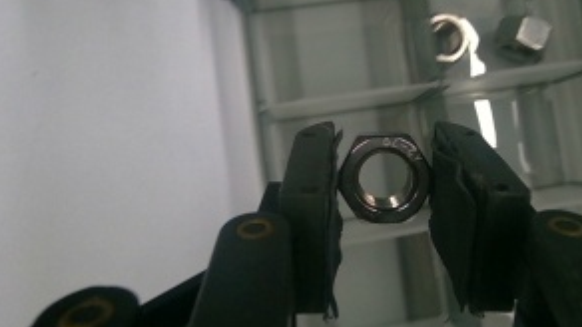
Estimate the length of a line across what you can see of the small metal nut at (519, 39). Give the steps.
Real size ≈ 2.0 cm
Opposite edges: (497, 39), (547, 39)
Size in pixels = 547 − 497 = 50 px
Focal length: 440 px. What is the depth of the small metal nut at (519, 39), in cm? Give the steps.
Distance from the camera = focal length × real size ÷ size in pixels = 440 × 2.0 ÷ 50 = 17.6 cm
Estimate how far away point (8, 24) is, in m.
0.181
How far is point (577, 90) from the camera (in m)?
0.197
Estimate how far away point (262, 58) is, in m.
0.188
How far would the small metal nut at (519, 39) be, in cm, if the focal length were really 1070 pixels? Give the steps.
Distance from the camera = focal length × real size ÷ size in pixels = 1070 × 2.0 ÷ 50 = 42.8 cm
